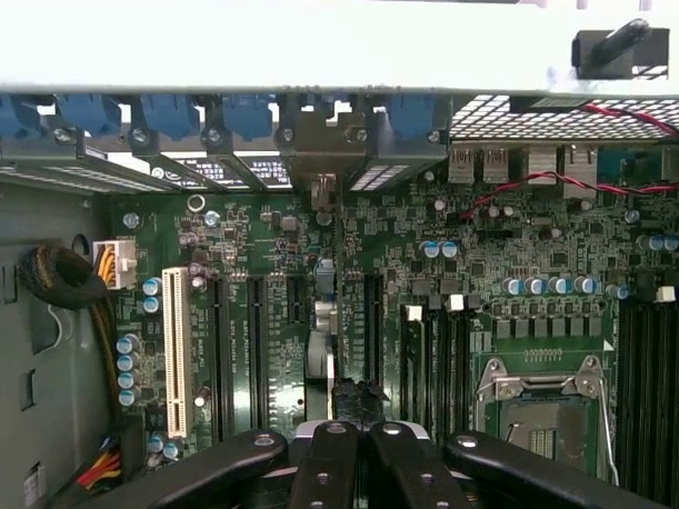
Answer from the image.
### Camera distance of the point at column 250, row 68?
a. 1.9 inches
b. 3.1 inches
b

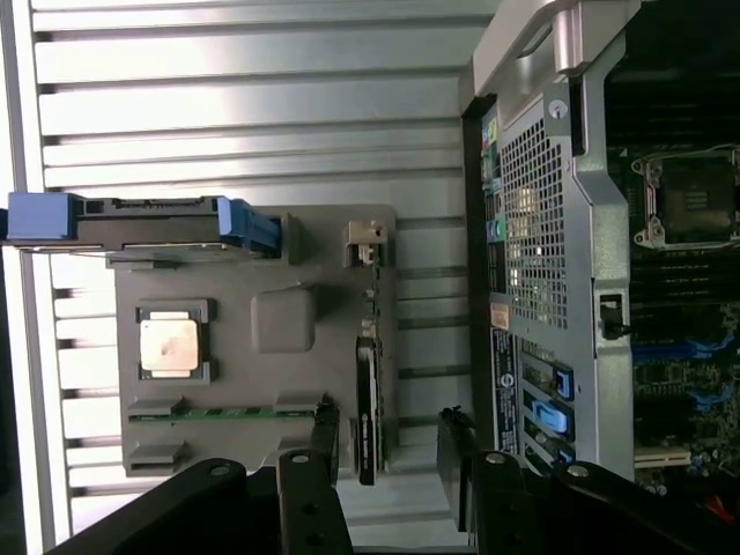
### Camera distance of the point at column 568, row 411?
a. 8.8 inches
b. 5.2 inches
a

